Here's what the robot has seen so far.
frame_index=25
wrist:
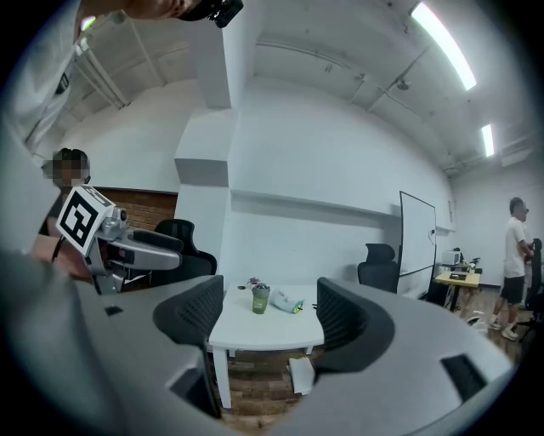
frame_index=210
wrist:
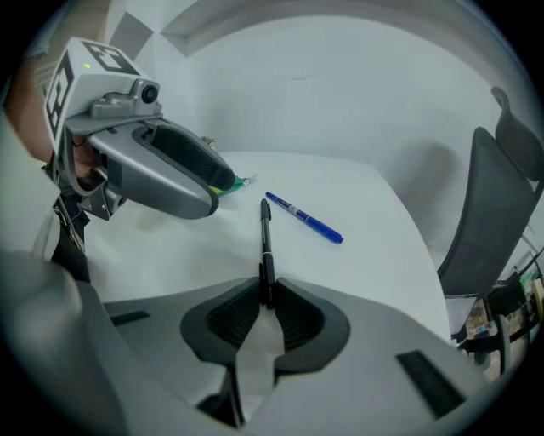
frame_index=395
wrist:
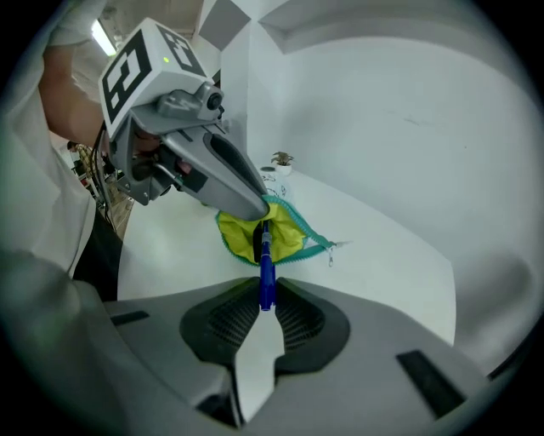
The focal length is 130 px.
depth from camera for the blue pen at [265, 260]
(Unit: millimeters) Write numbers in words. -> one hundred twenty-two millimetres
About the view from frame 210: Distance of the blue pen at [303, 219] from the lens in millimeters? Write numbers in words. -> one hundred sixty-nine millimetres
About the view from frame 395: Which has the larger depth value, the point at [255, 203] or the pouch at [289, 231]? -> the pouch at [289, 231]
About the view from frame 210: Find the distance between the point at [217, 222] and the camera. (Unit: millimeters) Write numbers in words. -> one hundred seventy-nine millimetres
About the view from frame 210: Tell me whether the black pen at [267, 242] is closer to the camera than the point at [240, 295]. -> no
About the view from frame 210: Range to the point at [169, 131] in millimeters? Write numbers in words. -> ninety-two millimetres
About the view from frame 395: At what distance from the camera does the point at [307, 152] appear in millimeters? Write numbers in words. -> five hundred fifty-three millimetres
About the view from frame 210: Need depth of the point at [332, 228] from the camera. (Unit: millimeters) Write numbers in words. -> one hundred sixty-two millimetres
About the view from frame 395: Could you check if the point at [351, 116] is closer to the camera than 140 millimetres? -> no
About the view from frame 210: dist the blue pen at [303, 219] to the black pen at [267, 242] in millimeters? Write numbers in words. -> sixty millimetres
